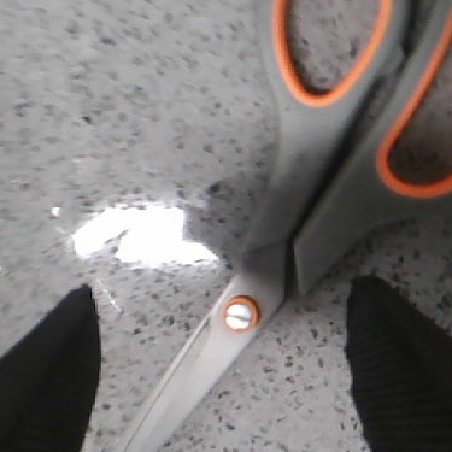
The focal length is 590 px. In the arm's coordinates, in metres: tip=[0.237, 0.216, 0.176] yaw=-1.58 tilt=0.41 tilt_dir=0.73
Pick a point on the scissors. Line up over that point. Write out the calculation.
Scissors: at (334, 191)
Spot straight below the gripper: (279, 269)
Error right in the picture ≈ 0.016 m
Error up in the picture ≈ 0.022 m
Picture right, in the arm's axes = (cos(yaw), sin(yaw)) = (cos(-1.58), sin(-1.58)) = (-0.009, -1.000)
Picture up, in the arm's axes = (-sin(yaw), cos(yaw)) = (1.000, -0.009)
Move = error right * picture right + error up * picture up = 0.016 * (-0.009, -1.000) + 0.022 * (1.000, -0.009) = (0.022, -0.016) m
Target = tip + move = (0.237, 0.216) + (0.022, -0.016) = (0.259, 0.200) m
Length of the move = sqrt(0.022^2 + (-0.016)^2) = 0.027 m
Lined up before the move (within 0.02 m)? 0.027 >= 0.02, so no
